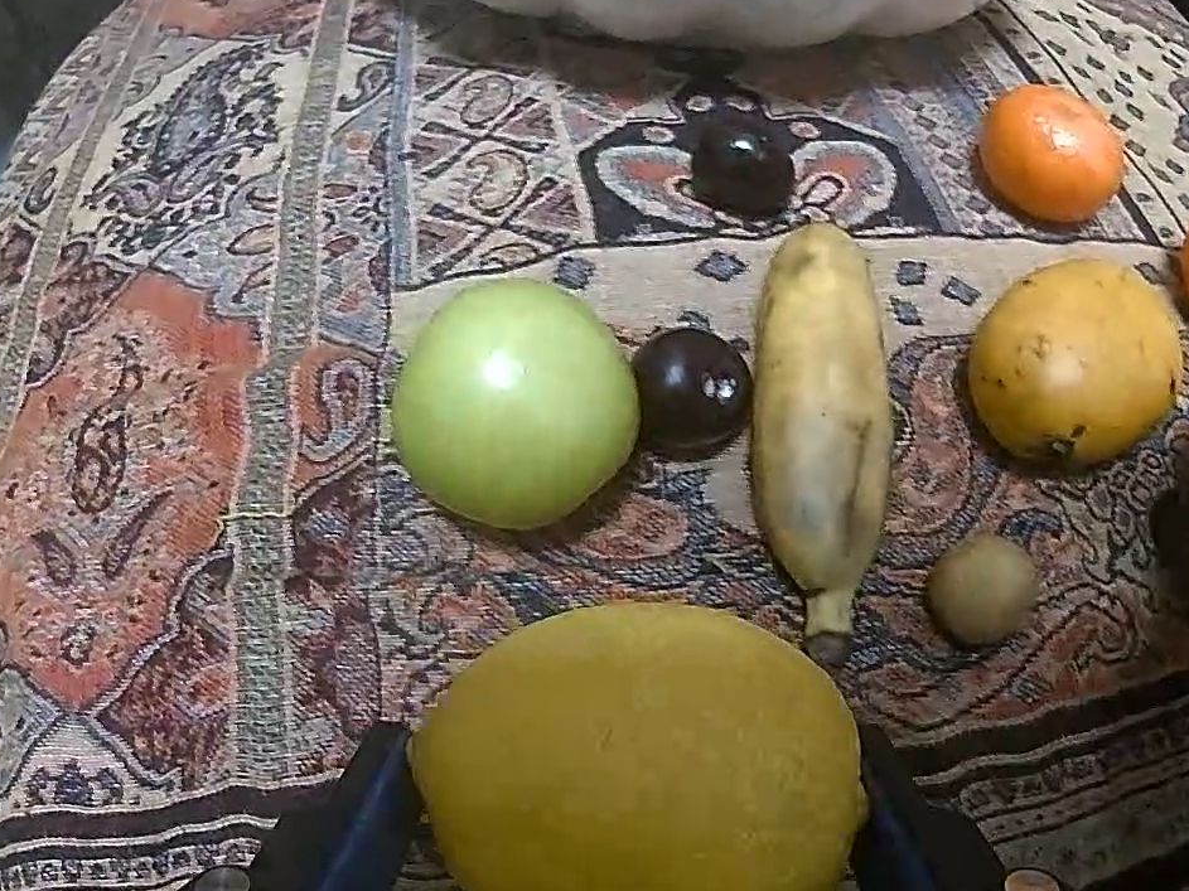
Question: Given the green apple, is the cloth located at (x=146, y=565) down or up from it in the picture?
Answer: Down.

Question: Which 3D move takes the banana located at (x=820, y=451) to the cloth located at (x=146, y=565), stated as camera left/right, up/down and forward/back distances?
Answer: 0.154 m to the left / 0.023 m down / 0.015 m forward.

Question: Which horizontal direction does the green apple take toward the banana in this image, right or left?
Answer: Right.

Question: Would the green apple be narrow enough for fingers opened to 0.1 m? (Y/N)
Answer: Y.

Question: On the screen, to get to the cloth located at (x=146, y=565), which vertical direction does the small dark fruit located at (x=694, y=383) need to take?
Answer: Down.

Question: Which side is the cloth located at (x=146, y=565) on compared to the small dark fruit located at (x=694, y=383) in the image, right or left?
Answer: Left.

